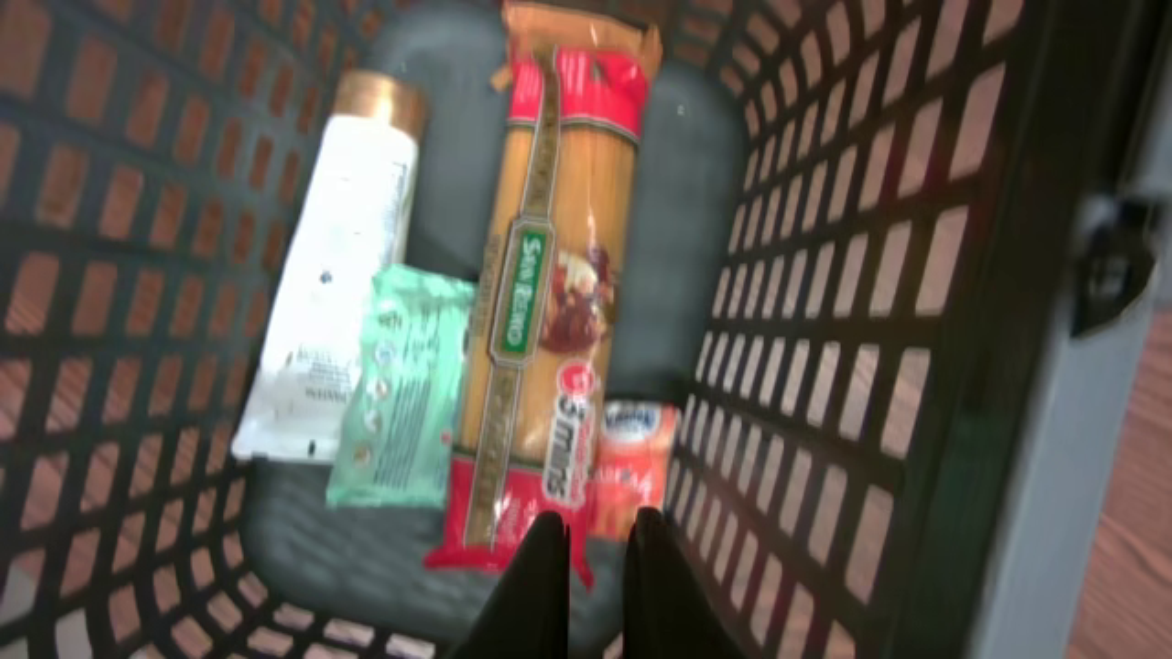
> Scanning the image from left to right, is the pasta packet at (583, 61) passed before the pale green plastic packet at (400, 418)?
no
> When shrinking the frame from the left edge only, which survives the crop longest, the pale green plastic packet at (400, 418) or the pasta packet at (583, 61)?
the pasta packet
